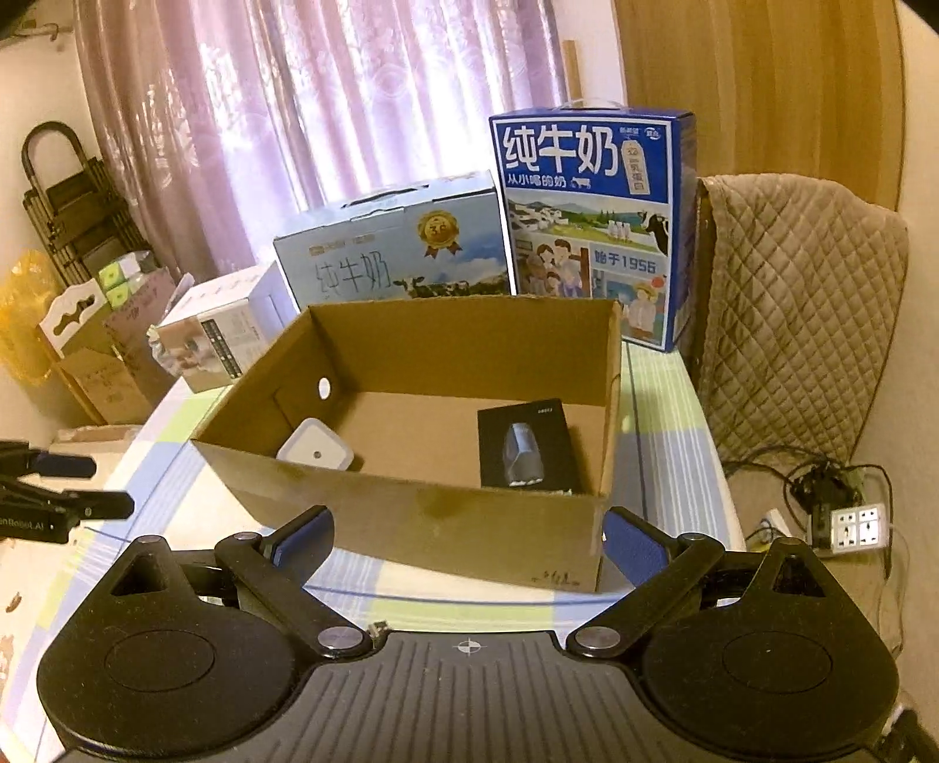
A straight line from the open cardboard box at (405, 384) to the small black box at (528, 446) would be 19.4 centimetres long.
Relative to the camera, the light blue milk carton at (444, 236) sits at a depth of 47.2 centimetres.
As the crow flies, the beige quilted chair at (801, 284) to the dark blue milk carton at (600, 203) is 33.4 centimetres.
